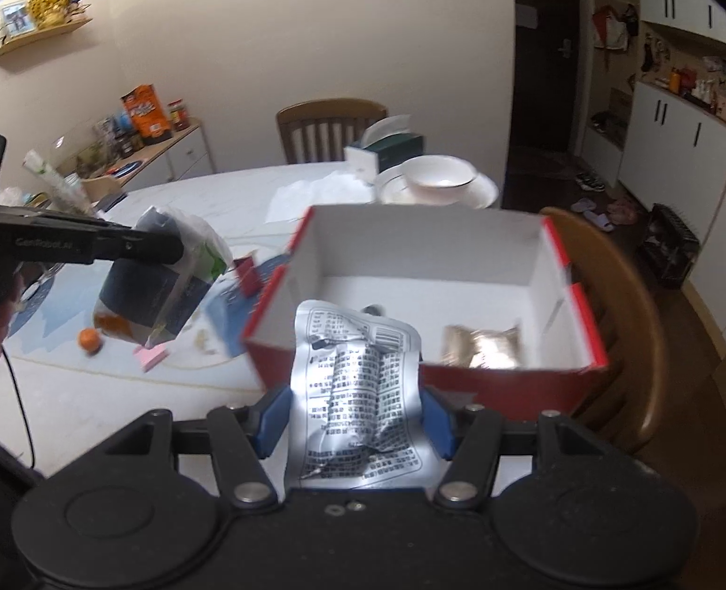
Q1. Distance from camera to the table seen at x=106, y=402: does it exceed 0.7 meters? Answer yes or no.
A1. No

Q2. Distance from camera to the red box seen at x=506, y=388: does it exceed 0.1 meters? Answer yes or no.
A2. Yes

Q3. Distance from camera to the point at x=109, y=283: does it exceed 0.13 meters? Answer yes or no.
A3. Yes

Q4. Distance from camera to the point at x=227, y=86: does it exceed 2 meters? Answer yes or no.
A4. No

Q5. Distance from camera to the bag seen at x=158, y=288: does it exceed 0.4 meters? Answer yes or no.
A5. No

